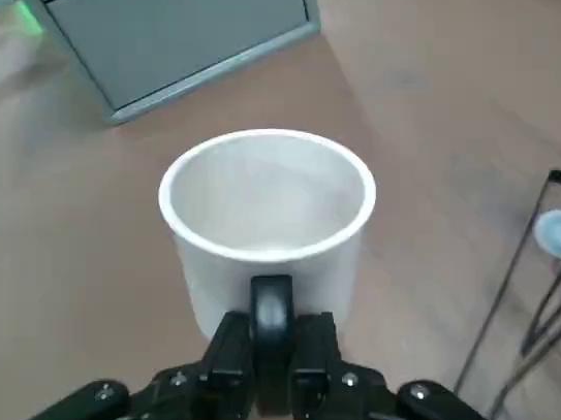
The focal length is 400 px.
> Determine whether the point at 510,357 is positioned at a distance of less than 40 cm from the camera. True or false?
true
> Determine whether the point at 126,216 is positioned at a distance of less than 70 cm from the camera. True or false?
true
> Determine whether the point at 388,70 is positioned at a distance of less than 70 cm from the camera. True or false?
true
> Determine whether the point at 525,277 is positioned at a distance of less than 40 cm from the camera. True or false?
true
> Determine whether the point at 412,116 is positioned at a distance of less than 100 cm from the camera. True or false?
true
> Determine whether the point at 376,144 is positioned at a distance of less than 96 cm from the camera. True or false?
true
